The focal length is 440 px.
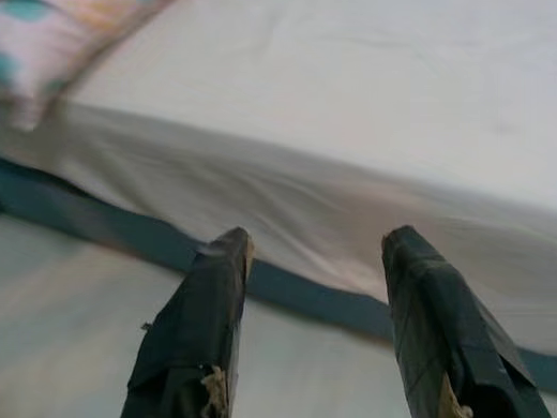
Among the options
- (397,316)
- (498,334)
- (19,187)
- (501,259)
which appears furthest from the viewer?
(19,187)

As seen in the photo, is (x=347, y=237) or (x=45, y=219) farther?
(x=45, y=219)

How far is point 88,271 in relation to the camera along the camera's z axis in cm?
89.0

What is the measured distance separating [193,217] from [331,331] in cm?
36.1

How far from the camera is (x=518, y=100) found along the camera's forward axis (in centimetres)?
53.6

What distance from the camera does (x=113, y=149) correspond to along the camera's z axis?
0.601 meters

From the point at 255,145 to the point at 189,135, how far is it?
0.293ft

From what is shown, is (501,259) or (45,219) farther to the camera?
(45,219)

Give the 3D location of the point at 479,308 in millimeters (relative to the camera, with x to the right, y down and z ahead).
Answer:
(34, 17, 74)

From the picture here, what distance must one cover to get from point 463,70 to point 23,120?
1.843ft

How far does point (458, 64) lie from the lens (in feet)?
1.914

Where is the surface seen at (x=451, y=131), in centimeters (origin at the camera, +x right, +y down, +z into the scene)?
(20.2, -9.1, 50.6)

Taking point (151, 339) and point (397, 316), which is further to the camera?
point (397, 316)

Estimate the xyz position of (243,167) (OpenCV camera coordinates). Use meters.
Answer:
(-0.043, -0.051, 0.536)

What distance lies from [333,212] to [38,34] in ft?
1.360

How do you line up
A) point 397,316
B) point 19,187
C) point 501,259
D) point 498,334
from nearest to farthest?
point 498,334 → point 397,316 → point 501,259 → point 19,187

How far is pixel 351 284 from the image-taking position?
0.619 metres

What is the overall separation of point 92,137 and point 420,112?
1.439 ft

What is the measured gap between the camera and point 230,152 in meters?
0.532

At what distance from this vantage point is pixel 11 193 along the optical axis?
86.0 cm

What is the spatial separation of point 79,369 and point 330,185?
24.37 inches

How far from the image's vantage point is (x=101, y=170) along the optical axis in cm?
65.1

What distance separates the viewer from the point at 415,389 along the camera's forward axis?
0.272ft
